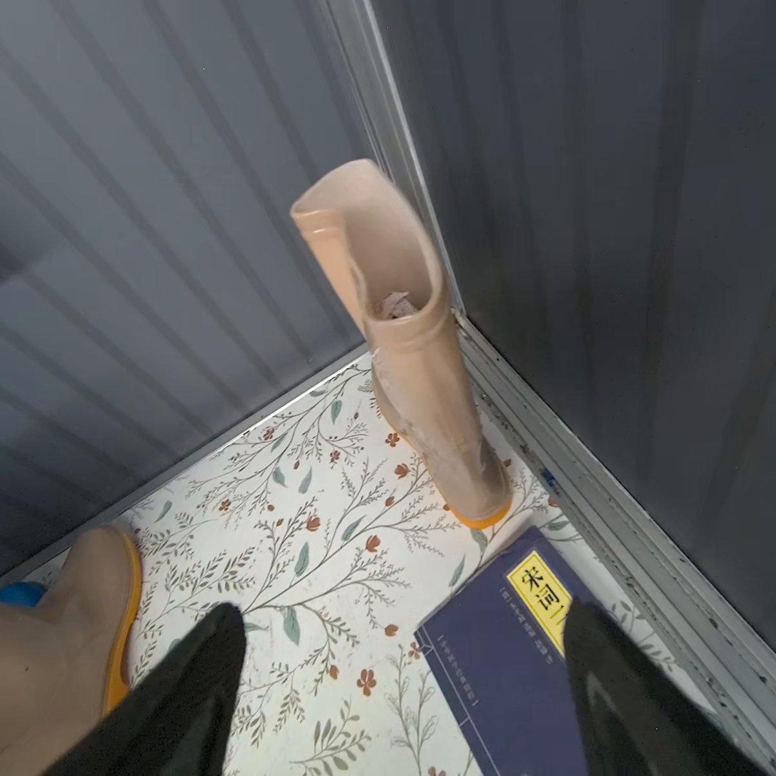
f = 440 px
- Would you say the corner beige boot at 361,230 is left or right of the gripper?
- left
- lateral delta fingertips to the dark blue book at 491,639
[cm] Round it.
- 6 cm right
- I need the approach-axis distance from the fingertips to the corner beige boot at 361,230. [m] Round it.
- 0.19 m
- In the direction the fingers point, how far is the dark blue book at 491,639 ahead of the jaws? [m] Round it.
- 0.15 m
